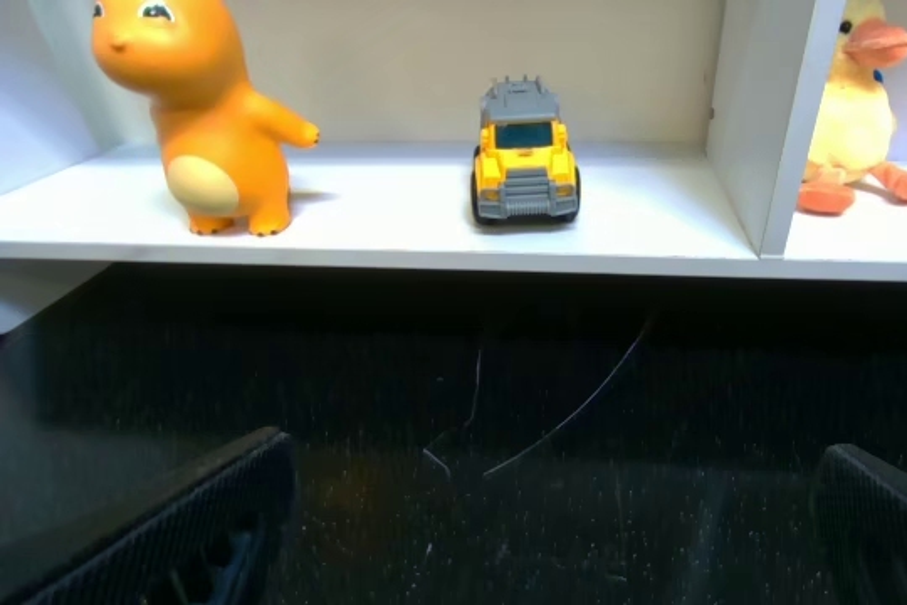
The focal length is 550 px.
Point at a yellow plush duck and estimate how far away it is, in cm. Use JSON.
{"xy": [857, 120], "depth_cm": 32.4}
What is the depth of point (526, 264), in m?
0.303
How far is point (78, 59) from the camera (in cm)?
45.5
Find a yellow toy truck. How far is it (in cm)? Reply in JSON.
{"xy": [524, 178], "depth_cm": 29.6}
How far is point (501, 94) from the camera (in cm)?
31.7
